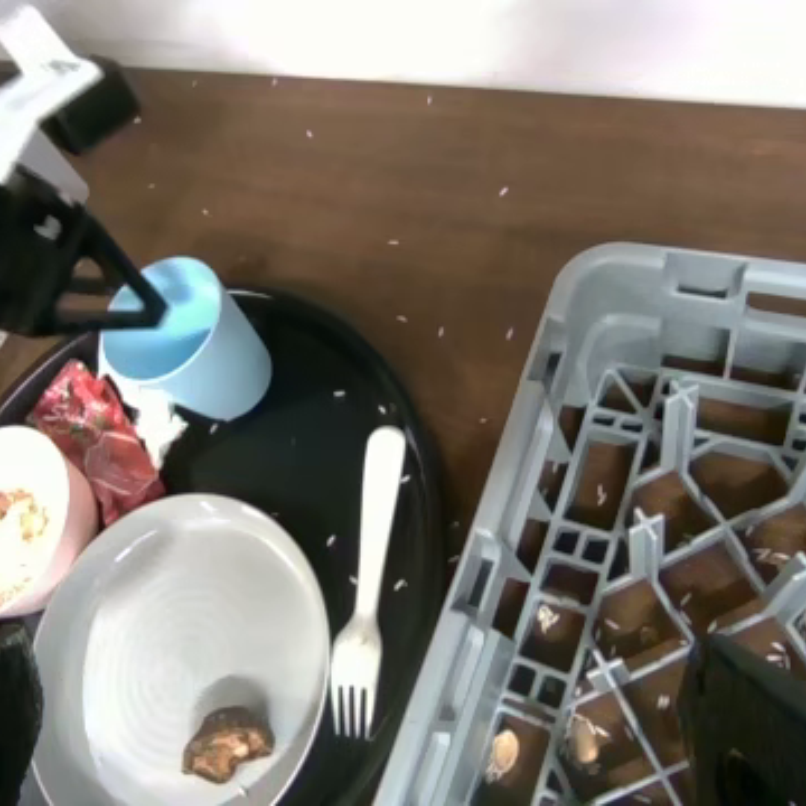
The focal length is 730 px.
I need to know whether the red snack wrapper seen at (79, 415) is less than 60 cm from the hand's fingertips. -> Yep
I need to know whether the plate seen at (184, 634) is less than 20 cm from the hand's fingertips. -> Nope
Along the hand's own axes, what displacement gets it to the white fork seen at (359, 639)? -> 0.3 cm right, 18.5 cm down, 20.7 cm forward
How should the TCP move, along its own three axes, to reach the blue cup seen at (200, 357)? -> 8.1 cm left, 6.7 cm down, 28.6 cm forward
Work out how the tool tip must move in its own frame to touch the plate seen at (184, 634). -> 9.4 cm left, 21.7 cm down, 24.4 cm forward
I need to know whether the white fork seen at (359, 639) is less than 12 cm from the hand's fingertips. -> Nope
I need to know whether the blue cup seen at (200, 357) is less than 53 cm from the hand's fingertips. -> Yep
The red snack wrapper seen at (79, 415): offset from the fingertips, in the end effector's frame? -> 18.6 cm left, 14.2 cm down, 37.1 cm forward
